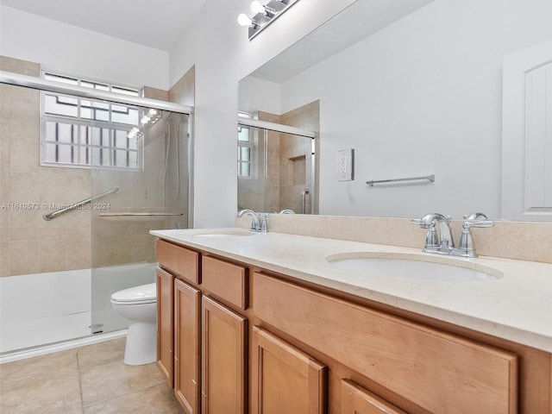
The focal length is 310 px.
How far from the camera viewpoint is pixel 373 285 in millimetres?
559

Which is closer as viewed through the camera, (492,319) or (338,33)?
(492,319)

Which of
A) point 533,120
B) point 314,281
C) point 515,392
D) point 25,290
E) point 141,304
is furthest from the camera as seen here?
point 25,290

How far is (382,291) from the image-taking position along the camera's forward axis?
52 cm

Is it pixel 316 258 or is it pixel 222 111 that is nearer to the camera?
pixel 316 258

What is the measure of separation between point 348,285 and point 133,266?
2451 mm

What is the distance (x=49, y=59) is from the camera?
2783 mm

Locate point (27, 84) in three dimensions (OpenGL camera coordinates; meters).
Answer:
(-1.64, 0.81, -2.05)

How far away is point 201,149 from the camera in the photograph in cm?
262

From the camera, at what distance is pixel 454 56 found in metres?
0.97

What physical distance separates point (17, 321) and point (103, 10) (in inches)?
106

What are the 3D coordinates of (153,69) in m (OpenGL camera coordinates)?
(-1.30, 1.47, -3.31)

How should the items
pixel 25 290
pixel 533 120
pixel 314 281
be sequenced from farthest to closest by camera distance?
pixel 25 290, pixel 533 120, pixel 314 281

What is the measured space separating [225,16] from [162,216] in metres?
1.65

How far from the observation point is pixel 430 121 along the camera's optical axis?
1.05m

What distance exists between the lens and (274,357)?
2.59 ft

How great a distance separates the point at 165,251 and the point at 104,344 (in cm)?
117

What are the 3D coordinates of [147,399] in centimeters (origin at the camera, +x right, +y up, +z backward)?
(-66, -99, -159)

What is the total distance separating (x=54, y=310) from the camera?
109 inches

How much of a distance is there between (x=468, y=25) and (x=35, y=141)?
324 centimetres

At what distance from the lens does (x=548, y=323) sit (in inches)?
14.9

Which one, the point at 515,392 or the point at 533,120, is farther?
the point at 533,120

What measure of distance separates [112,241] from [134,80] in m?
1.73
